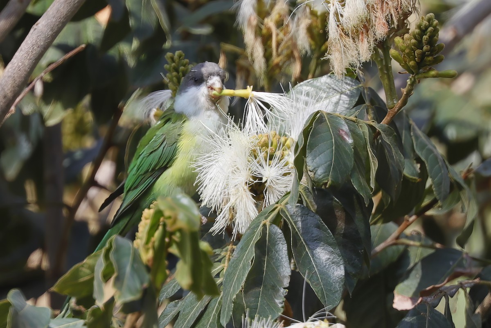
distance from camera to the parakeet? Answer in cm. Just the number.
58.7
